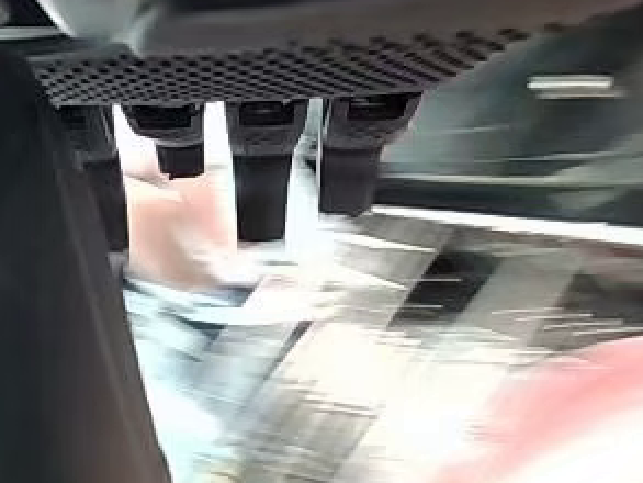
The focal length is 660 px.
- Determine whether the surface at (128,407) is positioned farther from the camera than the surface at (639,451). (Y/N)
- N.
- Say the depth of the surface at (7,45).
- It's roughly 6.9 cm from the lens.
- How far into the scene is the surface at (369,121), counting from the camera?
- It's roughly 11.6 cm from the lens.
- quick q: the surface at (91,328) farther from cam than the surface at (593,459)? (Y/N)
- N.
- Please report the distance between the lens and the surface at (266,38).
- 6.2 cm from the camera.
